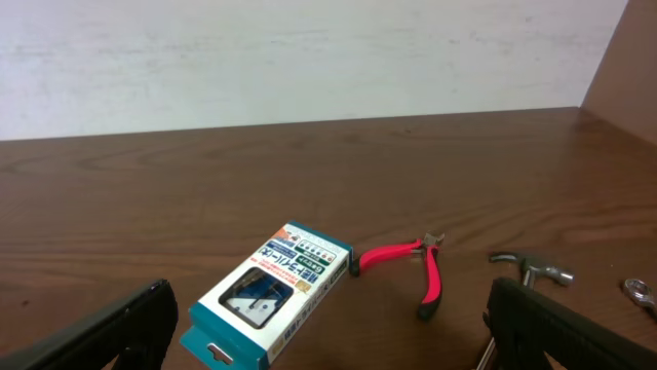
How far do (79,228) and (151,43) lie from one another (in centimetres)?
29.4

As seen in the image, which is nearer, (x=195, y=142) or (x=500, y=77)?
(x=195, y=142)

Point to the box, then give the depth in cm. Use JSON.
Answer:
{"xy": [269, 293], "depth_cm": 27.8}

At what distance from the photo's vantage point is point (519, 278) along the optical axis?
307mm

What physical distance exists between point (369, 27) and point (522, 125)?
1.035 ft

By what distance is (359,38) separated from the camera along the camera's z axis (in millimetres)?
526

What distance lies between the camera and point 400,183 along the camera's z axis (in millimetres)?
442

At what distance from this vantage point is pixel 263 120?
590 mm

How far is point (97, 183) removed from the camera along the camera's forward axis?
0.461m

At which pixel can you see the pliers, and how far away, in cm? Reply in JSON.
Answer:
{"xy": [432, 275], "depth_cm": 29.6}

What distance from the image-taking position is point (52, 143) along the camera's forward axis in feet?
1.868

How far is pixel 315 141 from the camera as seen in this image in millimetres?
547

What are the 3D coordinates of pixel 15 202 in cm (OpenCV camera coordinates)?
(-40.0, 2.5, 42.6)

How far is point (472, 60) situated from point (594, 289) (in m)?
0.413

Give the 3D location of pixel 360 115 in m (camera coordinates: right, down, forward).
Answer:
(0.064, -0.123, 0.603)

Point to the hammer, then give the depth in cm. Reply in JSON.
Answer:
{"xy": [532, 269], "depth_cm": 30.4}

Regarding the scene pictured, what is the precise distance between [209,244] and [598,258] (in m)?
0.393

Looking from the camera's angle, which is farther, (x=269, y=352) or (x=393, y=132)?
(x=393, y=132)

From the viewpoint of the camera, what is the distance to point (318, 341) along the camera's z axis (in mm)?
261

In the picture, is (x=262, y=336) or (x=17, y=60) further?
(x=17, y=60)
